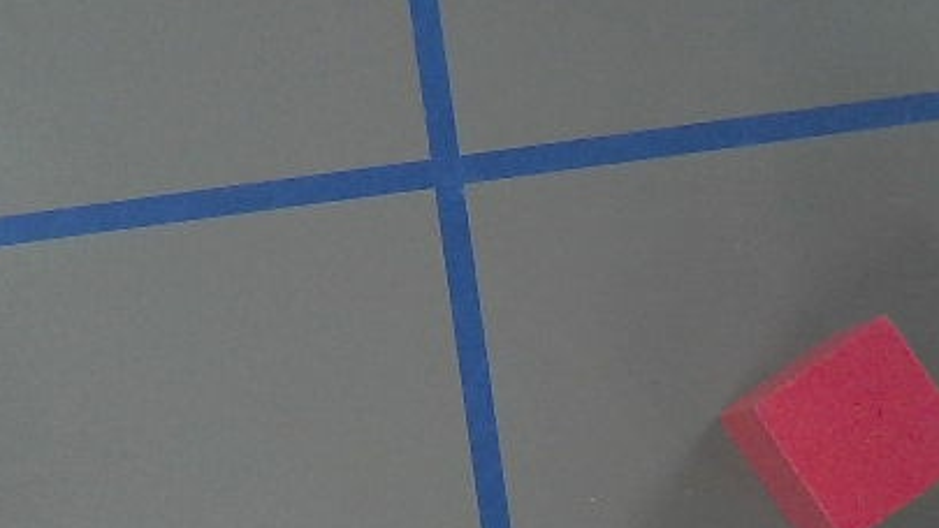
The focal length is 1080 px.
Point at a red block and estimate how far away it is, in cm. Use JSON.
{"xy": [847, 434], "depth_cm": 31.5}
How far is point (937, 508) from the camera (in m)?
0.366
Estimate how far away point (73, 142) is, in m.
0.367
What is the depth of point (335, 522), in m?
0.363
